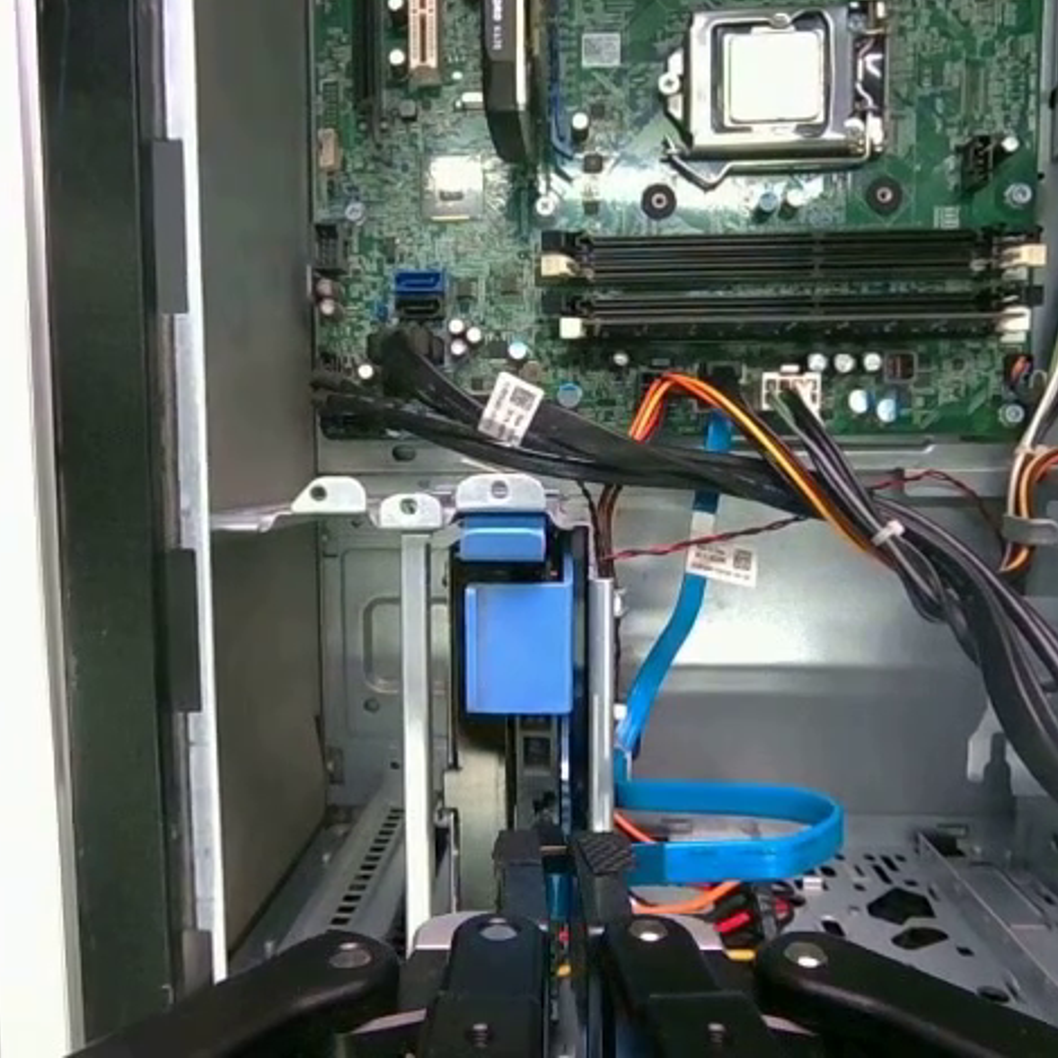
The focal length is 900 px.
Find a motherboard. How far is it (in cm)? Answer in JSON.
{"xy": [759, 183], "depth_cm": 30.2}
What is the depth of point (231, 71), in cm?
23.3
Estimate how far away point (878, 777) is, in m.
0.333
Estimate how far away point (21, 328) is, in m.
0.347
